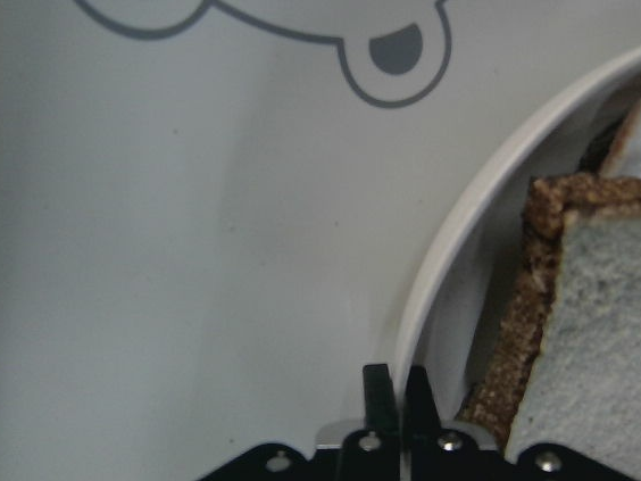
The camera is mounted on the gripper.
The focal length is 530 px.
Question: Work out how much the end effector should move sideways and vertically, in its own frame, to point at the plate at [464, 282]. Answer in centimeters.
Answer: The in-plane displacement from the gripper axis to the plate at [464, 282] amounts to 2.4 cm right and 3.3 cm up.

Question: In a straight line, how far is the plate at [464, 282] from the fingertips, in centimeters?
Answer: The plate at [464, 282] sits 4.3 cm from the gripper's fingertips.

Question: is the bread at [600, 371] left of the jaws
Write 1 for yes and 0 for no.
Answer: 0

